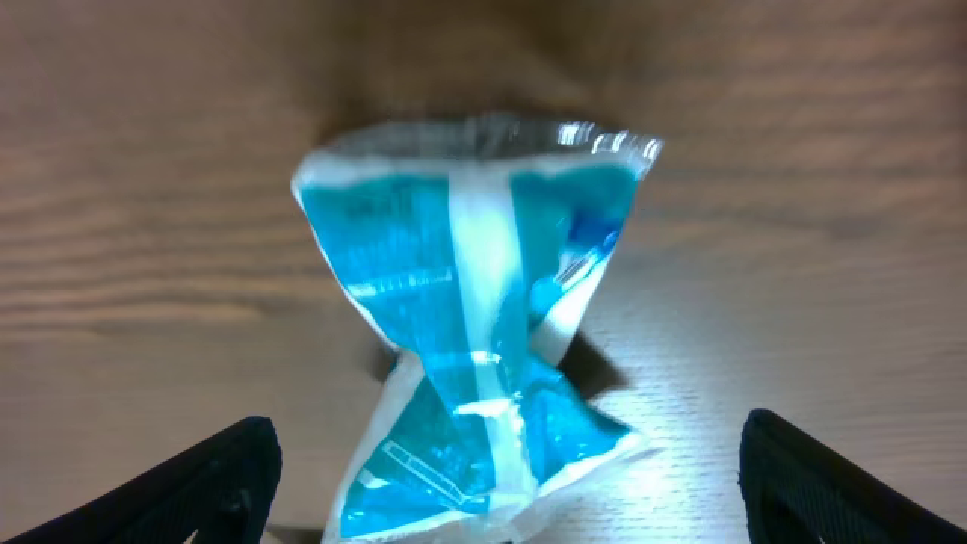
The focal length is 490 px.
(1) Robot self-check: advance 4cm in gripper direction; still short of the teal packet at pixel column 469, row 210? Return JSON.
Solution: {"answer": true}
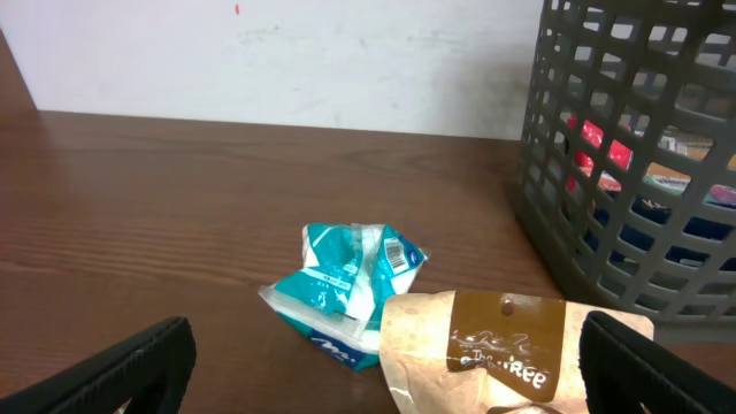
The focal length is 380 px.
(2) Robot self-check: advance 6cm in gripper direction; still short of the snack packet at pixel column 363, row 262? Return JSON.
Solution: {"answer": true}
